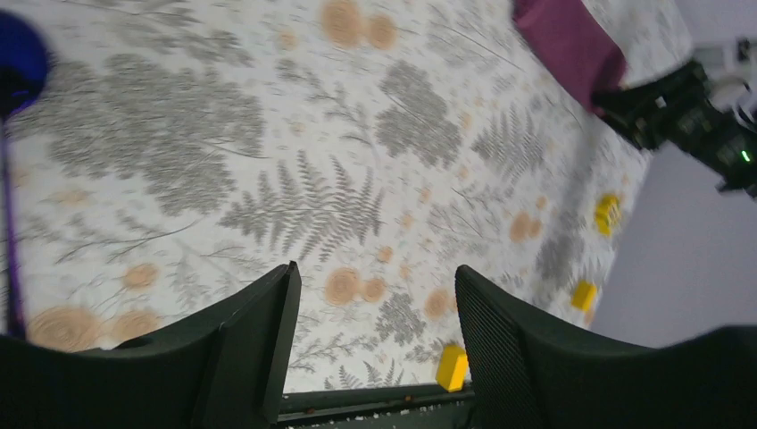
the cloth at (353,138) distance from fingertips:
8.7 inches
